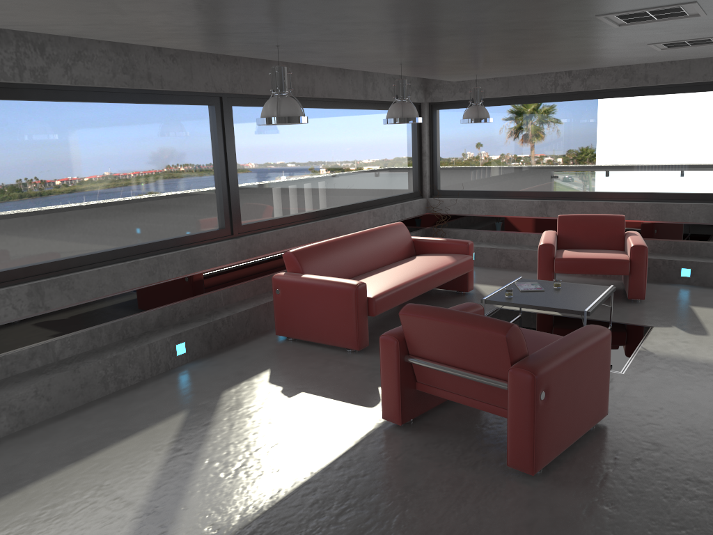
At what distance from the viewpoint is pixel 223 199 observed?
644cm

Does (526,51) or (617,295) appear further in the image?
(617,295)

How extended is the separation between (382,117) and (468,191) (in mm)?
1839

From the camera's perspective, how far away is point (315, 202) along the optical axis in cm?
781

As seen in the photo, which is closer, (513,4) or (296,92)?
(513,4)

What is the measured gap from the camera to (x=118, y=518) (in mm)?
3328

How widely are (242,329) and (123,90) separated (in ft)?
8.16

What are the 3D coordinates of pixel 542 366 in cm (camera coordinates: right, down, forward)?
(104, 55, 346)

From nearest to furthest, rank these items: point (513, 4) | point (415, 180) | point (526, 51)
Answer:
1. point (513, 4)
2. point (526, 51)
3. point (415, 180)

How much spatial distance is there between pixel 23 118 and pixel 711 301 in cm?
705

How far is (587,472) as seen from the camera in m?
3.58

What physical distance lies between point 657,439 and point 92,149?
483cm

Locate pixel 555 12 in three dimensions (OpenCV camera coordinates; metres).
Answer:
(1.20, -1.53, 3.71)

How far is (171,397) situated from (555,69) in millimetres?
5505

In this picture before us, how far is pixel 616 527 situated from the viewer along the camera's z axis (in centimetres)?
308

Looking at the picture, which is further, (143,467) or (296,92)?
(296,92)

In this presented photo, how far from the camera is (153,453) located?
13.2ft

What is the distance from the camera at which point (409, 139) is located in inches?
379

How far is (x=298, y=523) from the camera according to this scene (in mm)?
3221

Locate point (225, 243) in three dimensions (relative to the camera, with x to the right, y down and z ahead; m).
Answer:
(-1.36, -0.25, 6.38)

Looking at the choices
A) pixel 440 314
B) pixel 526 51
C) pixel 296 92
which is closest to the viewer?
pixel 440 314

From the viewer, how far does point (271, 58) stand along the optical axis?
17.1ft

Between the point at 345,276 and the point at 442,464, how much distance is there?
3175 mm
